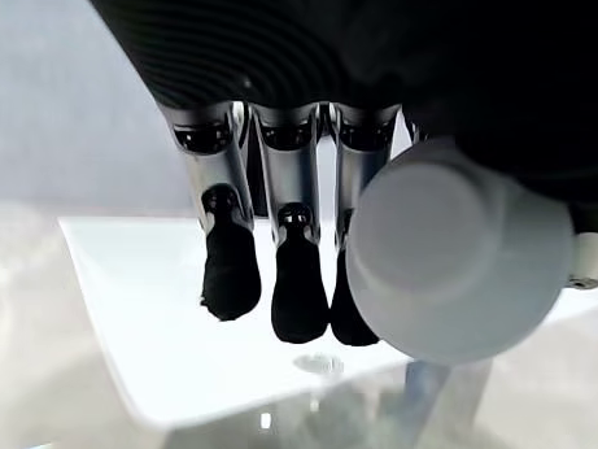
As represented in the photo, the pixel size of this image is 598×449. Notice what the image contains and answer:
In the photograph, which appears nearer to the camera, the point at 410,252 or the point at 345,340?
the point at 410,252

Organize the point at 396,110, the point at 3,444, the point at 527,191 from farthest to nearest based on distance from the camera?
the point at 3,444 > the point at 396,110 > the point at 527,191

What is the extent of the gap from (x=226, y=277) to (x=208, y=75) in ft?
0.190

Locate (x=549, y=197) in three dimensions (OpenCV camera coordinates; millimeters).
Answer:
(37, -4, 58)

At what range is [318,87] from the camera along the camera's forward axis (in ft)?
0.261

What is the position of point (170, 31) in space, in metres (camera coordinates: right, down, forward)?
(-0.020, -0.031, 0.072)

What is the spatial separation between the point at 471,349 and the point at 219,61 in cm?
7.0

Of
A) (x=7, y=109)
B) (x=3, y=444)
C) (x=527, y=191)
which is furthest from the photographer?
(x=7, y=109)

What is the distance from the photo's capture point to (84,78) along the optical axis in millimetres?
465

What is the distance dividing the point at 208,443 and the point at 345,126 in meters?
0.125

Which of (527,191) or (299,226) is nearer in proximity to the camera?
(527,191)

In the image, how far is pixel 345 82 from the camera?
7.8cm

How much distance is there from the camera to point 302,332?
0.403 feet

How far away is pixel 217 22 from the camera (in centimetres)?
6.7

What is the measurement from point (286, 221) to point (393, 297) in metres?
0.078

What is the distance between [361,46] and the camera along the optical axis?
60 millimetres

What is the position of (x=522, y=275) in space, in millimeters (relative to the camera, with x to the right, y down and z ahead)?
(37, 8, 64)

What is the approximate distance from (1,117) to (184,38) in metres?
0.455

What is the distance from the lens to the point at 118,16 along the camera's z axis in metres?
0.073

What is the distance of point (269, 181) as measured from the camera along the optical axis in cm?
14.6

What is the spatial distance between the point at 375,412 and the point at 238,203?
11.3cm

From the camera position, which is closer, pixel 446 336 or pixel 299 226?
pixel 446 336

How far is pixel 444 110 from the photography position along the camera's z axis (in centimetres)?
6.1
